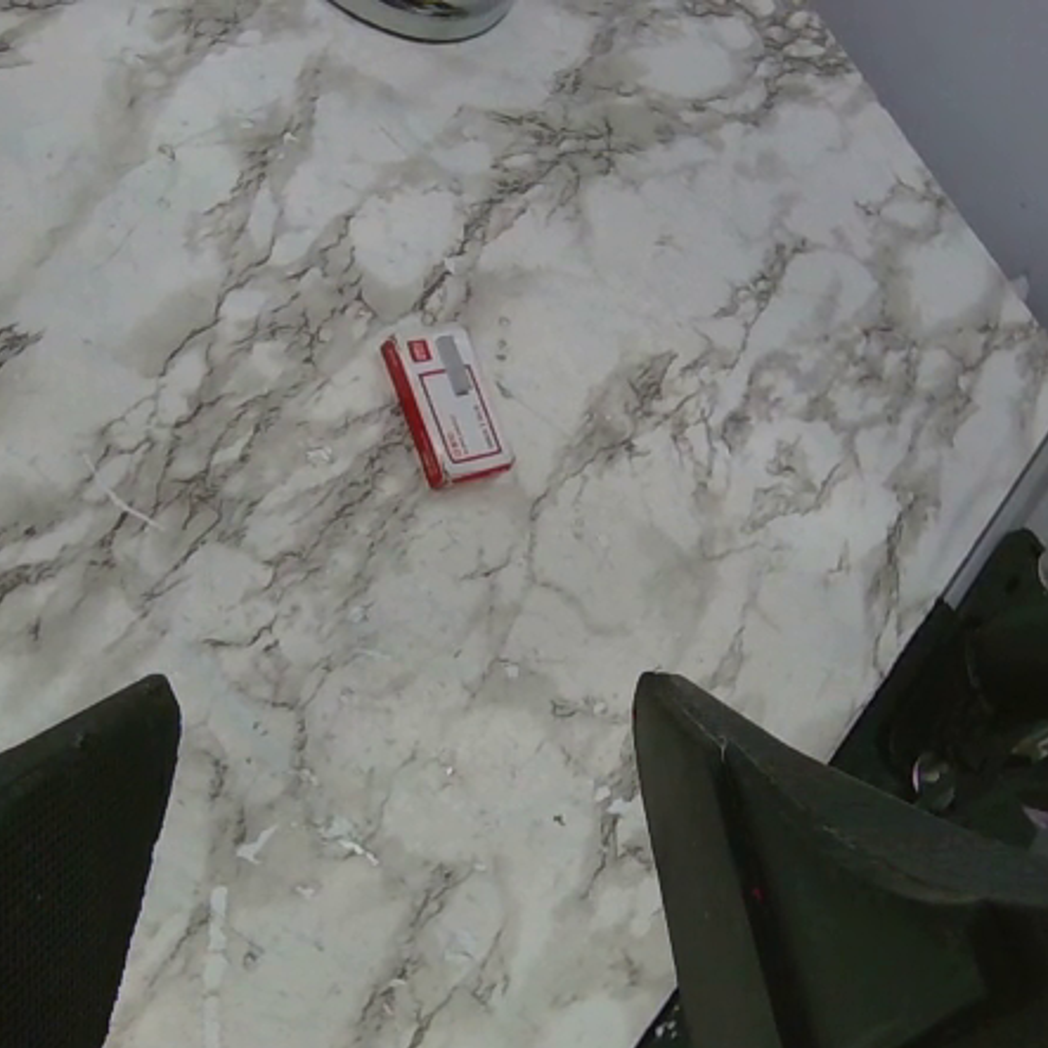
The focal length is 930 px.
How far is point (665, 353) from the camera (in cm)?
48.4
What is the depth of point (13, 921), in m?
0.091
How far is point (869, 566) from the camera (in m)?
0.512
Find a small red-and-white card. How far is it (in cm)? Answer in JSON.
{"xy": [448, 408], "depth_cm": 40.3}
